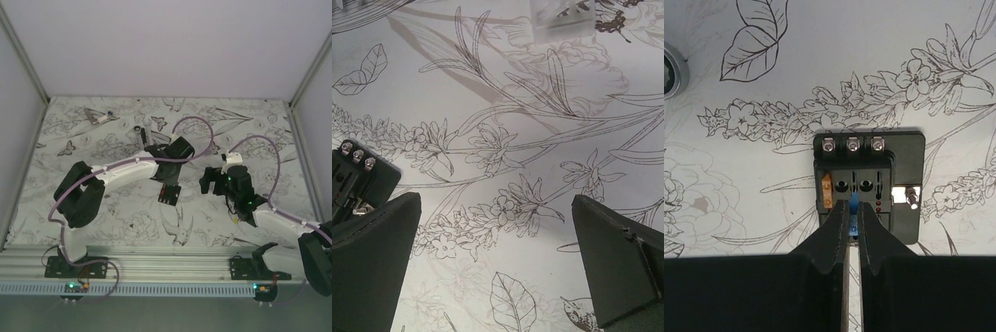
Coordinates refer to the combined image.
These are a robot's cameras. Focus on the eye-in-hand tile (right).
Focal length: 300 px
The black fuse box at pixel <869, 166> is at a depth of 0.173 m.
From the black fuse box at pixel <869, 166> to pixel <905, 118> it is 0.039 m.
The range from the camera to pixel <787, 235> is 0.223 m.
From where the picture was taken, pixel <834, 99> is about 0.181 m away.
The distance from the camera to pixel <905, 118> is 0.182 m.
